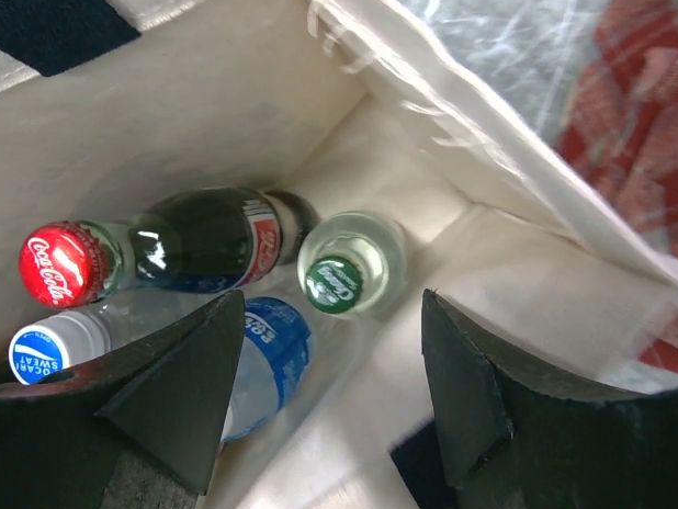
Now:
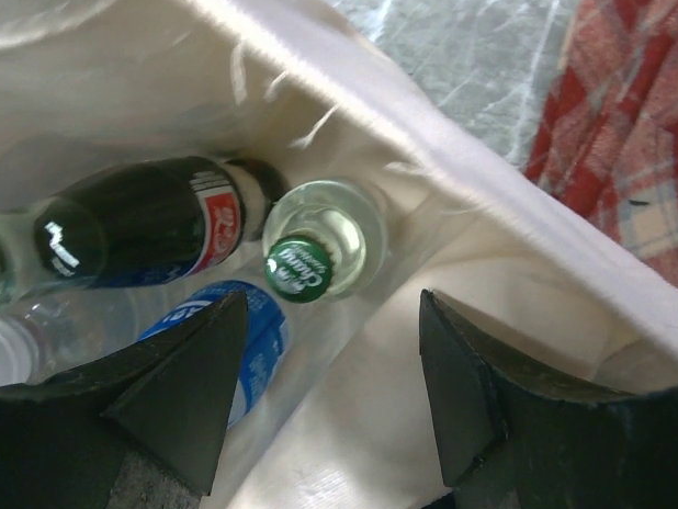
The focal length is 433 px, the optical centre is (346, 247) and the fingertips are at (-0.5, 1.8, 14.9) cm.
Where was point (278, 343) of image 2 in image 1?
[305, 354]
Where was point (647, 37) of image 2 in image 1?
[640, 103]
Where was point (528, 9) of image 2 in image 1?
[535, 73]
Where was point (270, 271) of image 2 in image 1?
[308, 286]
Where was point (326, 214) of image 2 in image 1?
[354, 241]
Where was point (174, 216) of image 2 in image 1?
[229, 236]
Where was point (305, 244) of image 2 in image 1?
[339, 264]
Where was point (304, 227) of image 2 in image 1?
[338, 250]
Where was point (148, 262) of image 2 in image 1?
[205, 273]
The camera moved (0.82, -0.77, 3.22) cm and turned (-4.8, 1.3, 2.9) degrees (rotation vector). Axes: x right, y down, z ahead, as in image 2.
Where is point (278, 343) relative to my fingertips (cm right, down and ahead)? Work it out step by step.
In image 1: (305, 354)
Lens distortion: small
Corrected for the turn = (305, 354) rotated by (4.8, -1.3, -2.9) degrees = (300, 319)
Shift in y = 319 - 343 = -24 px
Pixels from centre = 319 - 247 = 72 px
Depth = (focal length × move down - pixels from centre × move ahead) / shift = (433 × (-0.77) - 72 × 3.22) / (-24) = (-333.41 - 231.84) / (-24) = -565.25 / (-24) = 23.6 cm
Right of the camera = (x - centre x) × depth / focal length = (278 - 346) × 23.6 / 433 = -3.7 cm
Down from the camera = (y - centre y) × depth / focal length = (343 - 247) × 23.6 / 433 = 5.2 cm
From the fingertips = (right, down, depth) - fingertips = (-3.7, 5.2, 23.6) - (-0.5, 1.8, 14.9) = (-3.2, 3.4, 8.7) cm
Between the fingers? no
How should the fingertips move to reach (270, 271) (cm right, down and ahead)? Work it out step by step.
In image 1: (308, 286)
Lens distortion: small
Corrected for the turn = (308, 286) rotated by (4.8, -1.3, -2.9) degrees = (299, 252)
Shift in x = 299 - 270 = 29 px
Pixels from centre = 299 - 346 = -47 px
Depth = (focal length × move right - pixels from centre × move ahead) / shift = (433 × 0.82 - (-47) × 3.22) / 29 = (355.06 - (-151.34)) / 29 = 506.4 / 29 = 17.5 cm
Right of the camera = (x - centre x) × depth / focal length = (270 - 346) × 17.5 / 433 = -3.1 cm
Down from the camera = (y - centre y) × depth / focal length = (271 - 247) × 17.5 / 433 = 1.0 cm
From the fingertips = (right, down, depth) - fingertips = (-3.1, 1.0, 17.5) - (-0.5, 1.8, 14.9) = (-2.6, -0.8, 2.6) cm
Between the fingers? no
